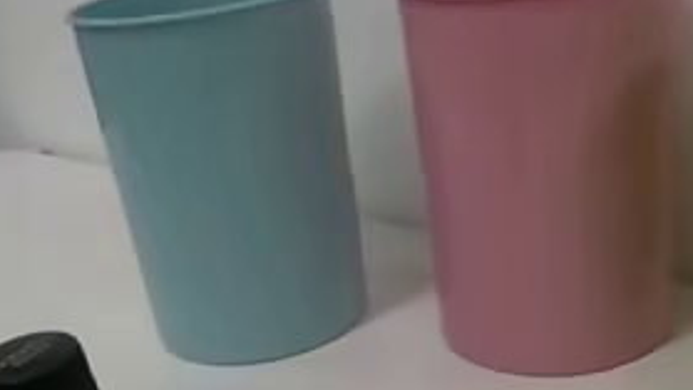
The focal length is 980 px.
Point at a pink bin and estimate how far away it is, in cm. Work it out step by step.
Position in the image: (545, 120)
Edge pixels: (425, 169), (670, 153)
Span in pixels = sqrt((670 - 425)^2 + (169 - 153)^2) = 246 px
Actual span: about 13.6 cm
Depth = focal length * actual span / span in pixels = 980 * 13.6 / 246 = 54.2 cm
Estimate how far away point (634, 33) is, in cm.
48.6
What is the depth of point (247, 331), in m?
0.61
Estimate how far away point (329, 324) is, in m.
0.64
